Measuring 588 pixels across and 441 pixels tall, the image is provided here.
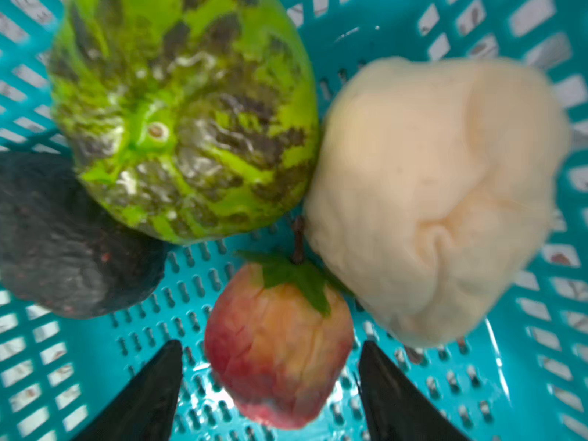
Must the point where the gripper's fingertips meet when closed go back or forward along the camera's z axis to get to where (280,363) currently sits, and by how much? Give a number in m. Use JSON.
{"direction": "back", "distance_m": 0.022}

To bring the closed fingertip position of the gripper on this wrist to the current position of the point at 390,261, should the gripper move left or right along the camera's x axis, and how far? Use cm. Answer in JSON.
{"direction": "right", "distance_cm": 3.3}

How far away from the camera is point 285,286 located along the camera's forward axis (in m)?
0.080

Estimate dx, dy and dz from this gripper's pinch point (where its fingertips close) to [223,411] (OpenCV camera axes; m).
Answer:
(-0.027, 0.044, 0.031)

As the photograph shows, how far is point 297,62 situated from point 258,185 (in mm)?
30

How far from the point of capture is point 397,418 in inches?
2.51

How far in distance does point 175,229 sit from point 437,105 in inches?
2.76

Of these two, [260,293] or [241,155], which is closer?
[241,155]

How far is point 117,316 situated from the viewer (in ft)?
0.413

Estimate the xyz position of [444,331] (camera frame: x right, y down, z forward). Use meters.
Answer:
(0.041, 0.029, 0.074)

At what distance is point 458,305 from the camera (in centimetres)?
6.7

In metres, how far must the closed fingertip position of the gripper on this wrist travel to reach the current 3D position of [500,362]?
0.103

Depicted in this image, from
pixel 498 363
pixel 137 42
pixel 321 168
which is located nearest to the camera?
pixel 137 42

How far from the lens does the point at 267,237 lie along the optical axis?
118 millimetres

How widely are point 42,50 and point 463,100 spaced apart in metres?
0.119

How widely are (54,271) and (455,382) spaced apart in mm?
169

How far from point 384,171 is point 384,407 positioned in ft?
0.190

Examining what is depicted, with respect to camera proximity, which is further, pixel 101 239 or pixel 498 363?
pixel 498 363

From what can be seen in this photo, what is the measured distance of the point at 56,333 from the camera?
117mm

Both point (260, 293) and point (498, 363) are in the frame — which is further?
point (498, 363)

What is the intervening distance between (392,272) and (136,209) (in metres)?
0.067

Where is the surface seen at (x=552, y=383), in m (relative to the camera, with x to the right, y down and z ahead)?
(0.102, 0.061, 0.110)

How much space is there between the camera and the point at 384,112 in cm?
5.9

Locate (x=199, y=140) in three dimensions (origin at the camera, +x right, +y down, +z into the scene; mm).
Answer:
(-22, -17, 53)

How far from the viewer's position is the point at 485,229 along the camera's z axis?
5.7 centimetres

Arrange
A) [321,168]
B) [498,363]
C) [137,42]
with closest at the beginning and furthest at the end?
[137,42] → [321,168] → [498,363]

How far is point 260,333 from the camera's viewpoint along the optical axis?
0.074 m
